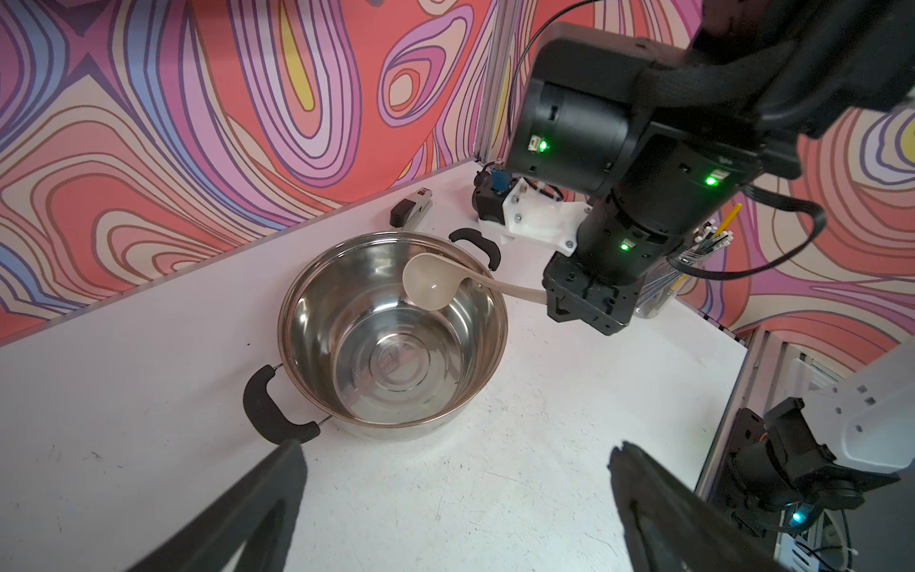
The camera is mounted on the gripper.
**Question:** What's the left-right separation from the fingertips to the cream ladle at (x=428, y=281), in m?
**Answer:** About 0.045 m to the left.

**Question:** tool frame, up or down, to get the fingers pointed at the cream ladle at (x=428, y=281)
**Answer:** It's down.

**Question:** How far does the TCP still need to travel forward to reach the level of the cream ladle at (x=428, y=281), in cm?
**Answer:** Around 35.5 cm forward.

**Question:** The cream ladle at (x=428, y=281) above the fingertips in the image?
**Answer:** Yes.

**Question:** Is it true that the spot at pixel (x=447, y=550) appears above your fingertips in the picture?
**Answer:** No.

